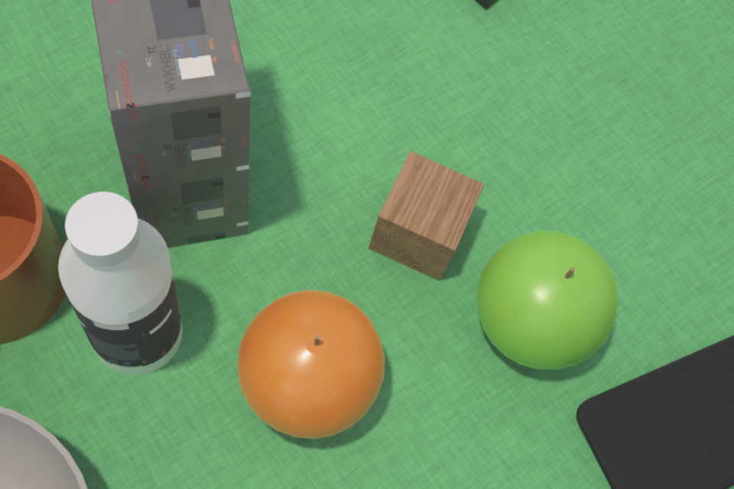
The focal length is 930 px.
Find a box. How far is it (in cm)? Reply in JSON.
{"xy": [179, 113], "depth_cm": 42.4}
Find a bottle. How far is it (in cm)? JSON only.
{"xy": [120, 284], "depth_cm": 41.8}
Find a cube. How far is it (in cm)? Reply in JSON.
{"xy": [425, 215], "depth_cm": 53.3}
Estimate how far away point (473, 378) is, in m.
0.548
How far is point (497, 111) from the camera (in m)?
0.624
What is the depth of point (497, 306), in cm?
51.0
